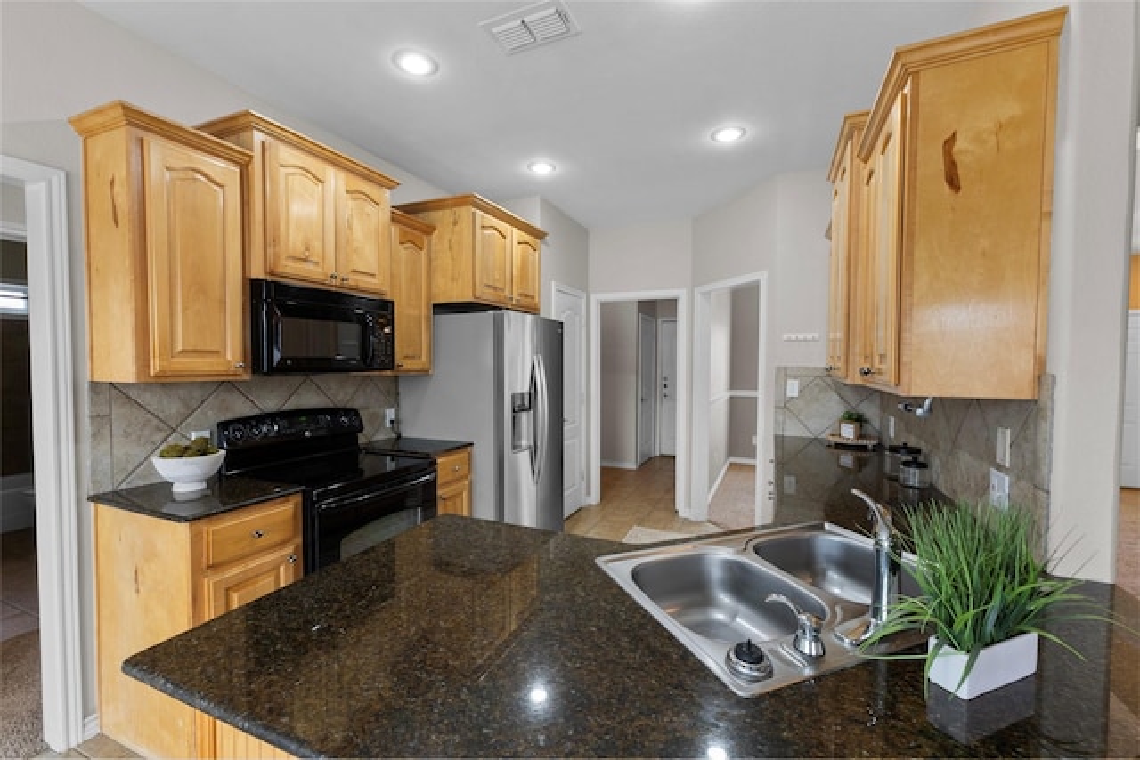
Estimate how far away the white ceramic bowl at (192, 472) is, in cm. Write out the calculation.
Opposite edges: (152, 465), (225, 458)
Physical size ≈ 26.3 cm
Apparent size = sqrt((225 - 152)^2 + (465 - 458)^2) = 73 px
Focal length ≈ 490 px
Distance from the camera = focal length * physical size / apparent size = 490 * 26.3 / 73 = 176.5 cm
